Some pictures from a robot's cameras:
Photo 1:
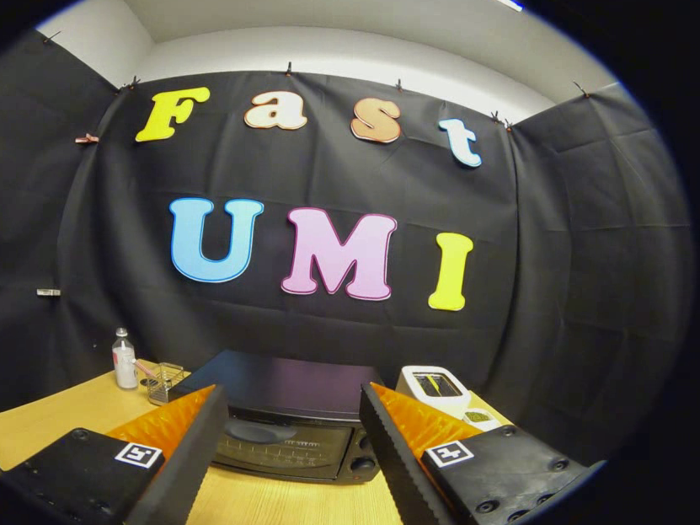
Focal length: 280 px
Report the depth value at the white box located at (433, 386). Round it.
The camera is separated from the white box located at (433, 386) by 19 in.

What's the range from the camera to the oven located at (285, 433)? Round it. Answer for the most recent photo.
From the lens, the oven located at (285, 433) is about 11 in away.

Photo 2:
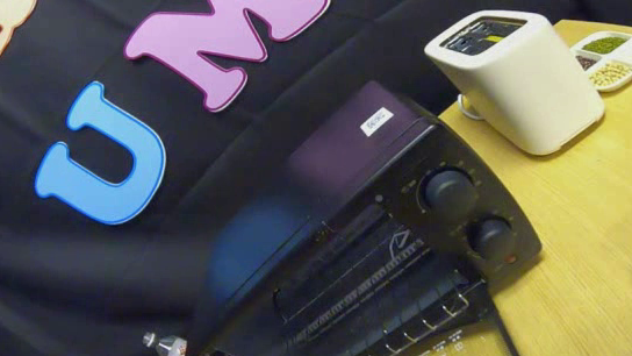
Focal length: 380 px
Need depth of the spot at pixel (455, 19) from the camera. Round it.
In this image, the depth of the spot at pixel (455, 19) is roughly 29 in.

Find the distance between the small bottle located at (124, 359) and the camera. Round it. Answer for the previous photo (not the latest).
The photo places the small bottle located at (124, 359) at a depth of 17 in.

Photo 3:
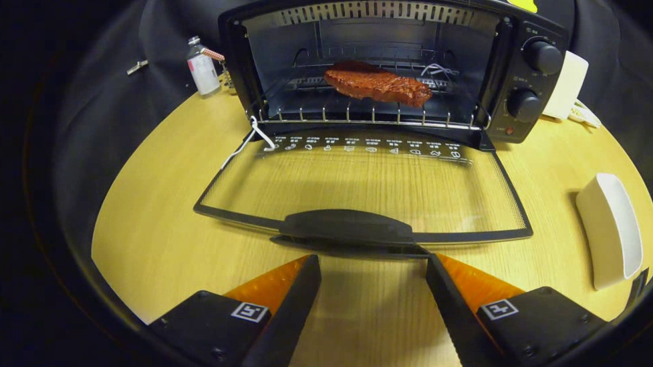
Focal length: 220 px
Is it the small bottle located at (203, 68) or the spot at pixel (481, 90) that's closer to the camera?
Depth-wise, of the small bottle located at (203, 68) and the spot at pixel (481, 90), the nearer is the spot at pixel (481, 90).

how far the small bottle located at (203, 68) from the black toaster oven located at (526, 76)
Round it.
The Euclidean distance from the small bottle located at (203, 68) to the black toaster oven located at (526, 76) measures 21 in.

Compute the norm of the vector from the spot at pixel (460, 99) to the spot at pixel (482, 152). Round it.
The actual distance between the spot at pixel (460, 99) and the spot at pixel (482, 152) is close to 3 in.

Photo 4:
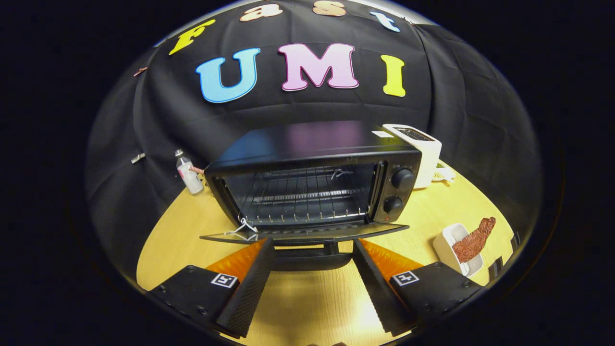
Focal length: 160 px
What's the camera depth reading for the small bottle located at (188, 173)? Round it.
The small bottle located at (188, 173) is at a depth of 15 in.

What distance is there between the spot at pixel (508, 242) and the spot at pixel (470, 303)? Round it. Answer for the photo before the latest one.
The straight-line distance between the spot at pixel (508, 242) and the spot at pixel (470, 303) is 4 in.

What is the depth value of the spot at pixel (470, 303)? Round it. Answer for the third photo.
The spot at pixel (470, 303) is at a depth of 3 in.

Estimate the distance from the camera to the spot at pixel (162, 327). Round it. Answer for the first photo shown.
The distance from the camera to the spot at pixel (162, 327) is 28 in.

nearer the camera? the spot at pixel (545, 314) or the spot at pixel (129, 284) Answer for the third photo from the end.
Between the spot at pixel (545, 314) and the spot at pixel (129, 284), the lens is nearest to the spot at pixel (545, 314).

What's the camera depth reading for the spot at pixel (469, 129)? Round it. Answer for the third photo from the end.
The spot at pixel (469, 129) sits 22 in from the camera.

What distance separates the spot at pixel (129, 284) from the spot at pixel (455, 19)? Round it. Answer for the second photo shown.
The distance from the spot at pixel (129, 284) to the spot at pixel (455, 19) is 40 in.

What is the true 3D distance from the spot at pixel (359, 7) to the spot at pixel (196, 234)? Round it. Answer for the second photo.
The vector from the spot at pixel (359, 7) to the spot at pixel (196, 234) has a length of 26 in.

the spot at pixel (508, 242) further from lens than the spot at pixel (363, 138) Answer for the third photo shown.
No

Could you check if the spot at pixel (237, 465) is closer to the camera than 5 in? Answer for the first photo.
No

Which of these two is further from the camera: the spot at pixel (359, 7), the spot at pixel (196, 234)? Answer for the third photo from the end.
Checking the spot at pixel (359, 7) against the spot at pixel (196, 234), the farther from the camera turns out to be the spot at pixel (196, 234).

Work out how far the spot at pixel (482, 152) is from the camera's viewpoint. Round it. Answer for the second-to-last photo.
The depth of the spot at pixel (482, 152) is 7 in.

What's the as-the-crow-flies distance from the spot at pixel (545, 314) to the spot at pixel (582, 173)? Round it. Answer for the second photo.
In the real scene, the spot at pixel (545, 314) and the spot at pixel (582, 173) are separated by 7 in, point to point.

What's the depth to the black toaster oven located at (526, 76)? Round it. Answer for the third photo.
From where the picture was taken, the black toaster oven located at (526, 76) is about 4 in away.

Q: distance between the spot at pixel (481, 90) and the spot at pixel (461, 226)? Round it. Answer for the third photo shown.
The distance of the spot at pixel (481, 90) from the spot at pixel (461, 226) is about 6 in.

